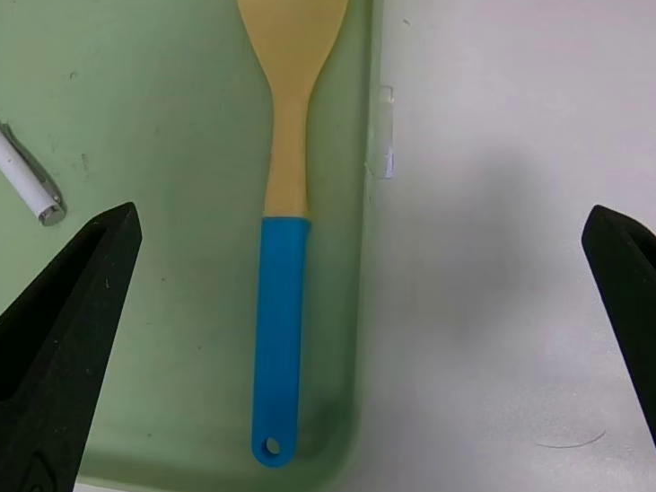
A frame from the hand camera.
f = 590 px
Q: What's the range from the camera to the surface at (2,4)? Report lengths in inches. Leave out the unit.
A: 8.7
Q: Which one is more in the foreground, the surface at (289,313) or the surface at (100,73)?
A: surface at (289,313)
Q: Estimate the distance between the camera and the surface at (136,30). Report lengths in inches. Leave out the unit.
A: 8.3
